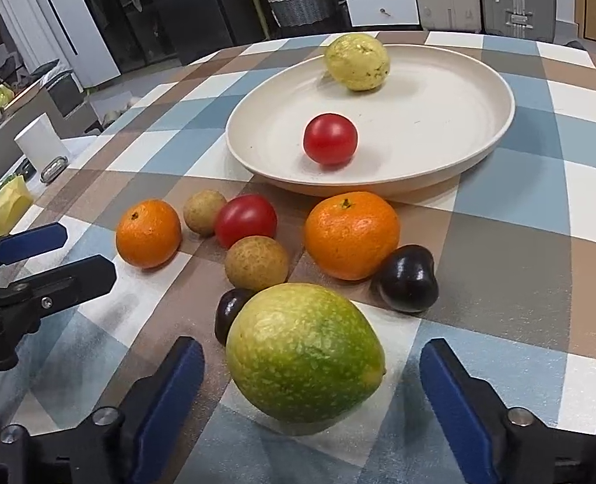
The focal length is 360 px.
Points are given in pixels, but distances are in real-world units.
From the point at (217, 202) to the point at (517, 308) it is 17.3 cm.
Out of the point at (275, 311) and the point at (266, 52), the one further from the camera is the point at (266, 52).
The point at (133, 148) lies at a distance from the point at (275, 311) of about 32.6 cm.
